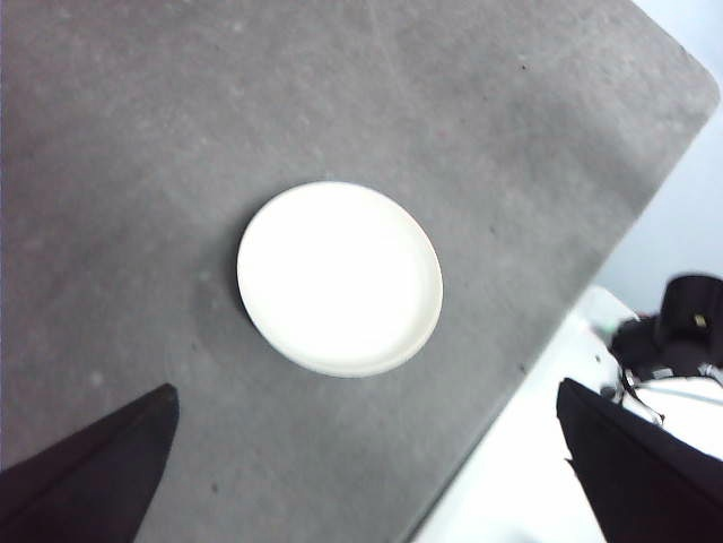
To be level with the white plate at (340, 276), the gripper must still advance 37.9 centimeters.
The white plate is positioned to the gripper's left.
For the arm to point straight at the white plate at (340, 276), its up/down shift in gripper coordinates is 11.5 centimeters down.
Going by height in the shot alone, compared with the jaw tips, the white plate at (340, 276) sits higher.
